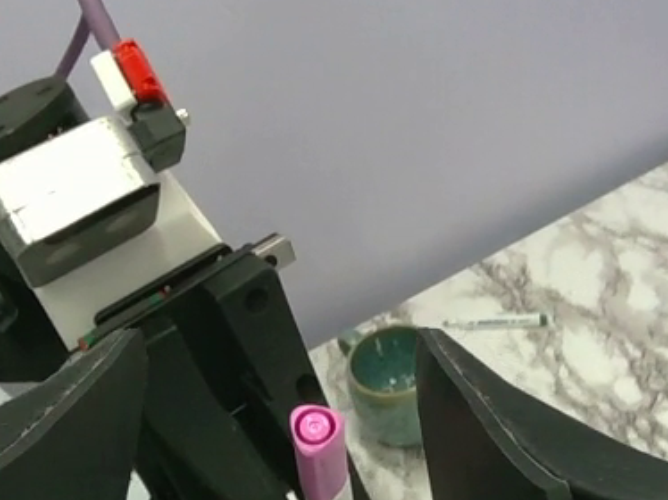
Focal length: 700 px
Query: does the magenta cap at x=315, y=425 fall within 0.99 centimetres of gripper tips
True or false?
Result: false
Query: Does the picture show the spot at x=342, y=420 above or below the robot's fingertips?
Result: below
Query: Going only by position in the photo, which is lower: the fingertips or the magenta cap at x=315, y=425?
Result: the magenta cap at x=315, y=425
